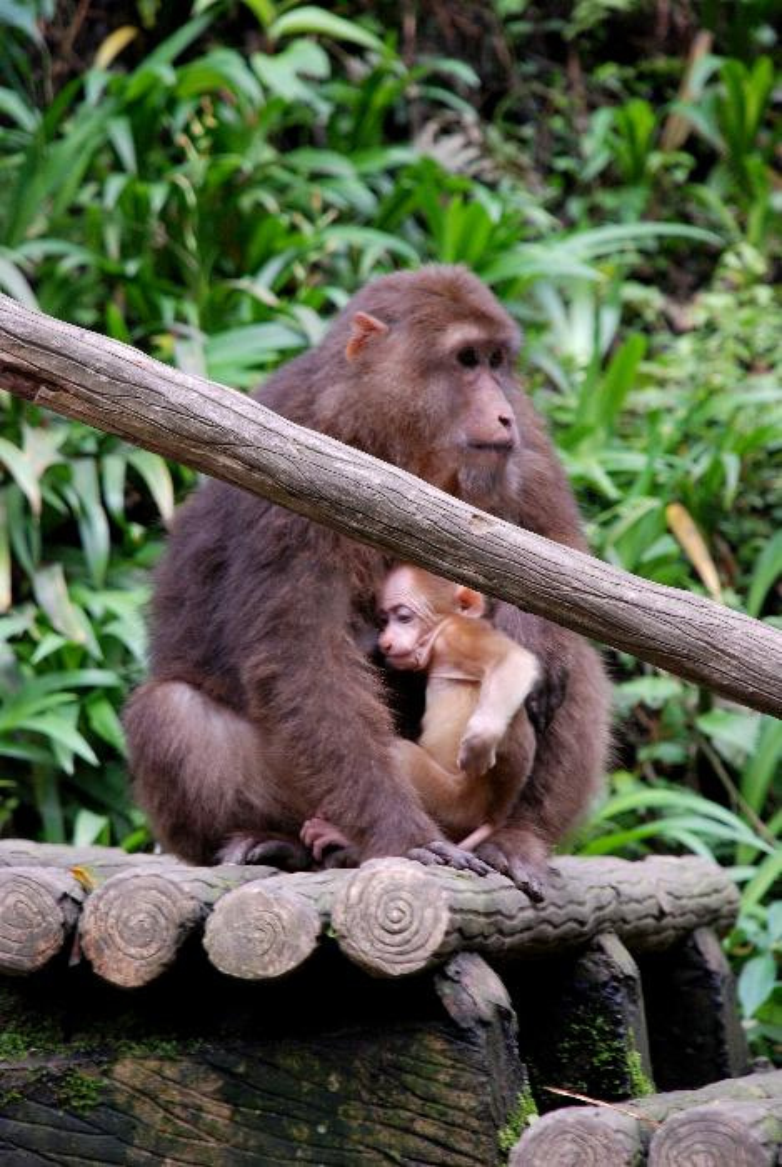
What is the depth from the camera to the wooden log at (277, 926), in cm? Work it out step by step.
Edges: (206, 920), (328, 920)
Physical span parallel to the image plane ≈ 22.9 cm
Span in pixels = 328 - 206 = 122 px
Focal length ≈ 3410 px
Distance from the camera = focal length · physical span / span in pixels = 3410 · 22.9 / 122 = 640.1 cm
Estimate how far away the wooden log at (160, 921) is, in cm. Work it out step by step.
Edges: (121, 988), (257, 867)
Physical span parallel to the image plane ≈ 35.1 cm
Span in pixels = √((257 - 121)² + (988 - 867)²) = 182 px
Distance from the camera = focal length · physical span / span in pixels = 3410 · 35.1 / 182 = 657.6 cm
